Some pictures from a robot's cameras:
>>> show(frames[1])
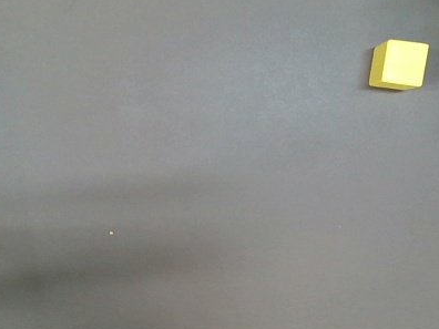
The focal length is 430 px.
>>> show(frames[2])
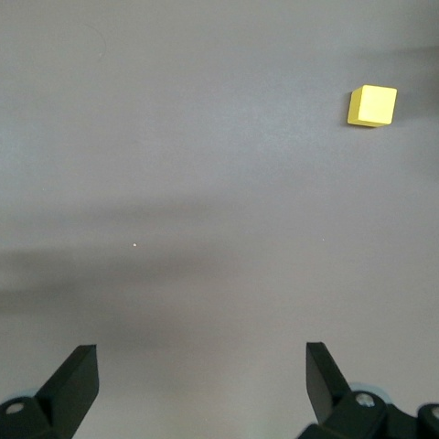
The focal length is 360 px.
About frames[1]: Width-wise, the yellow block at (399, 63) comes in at 62 millimeters.
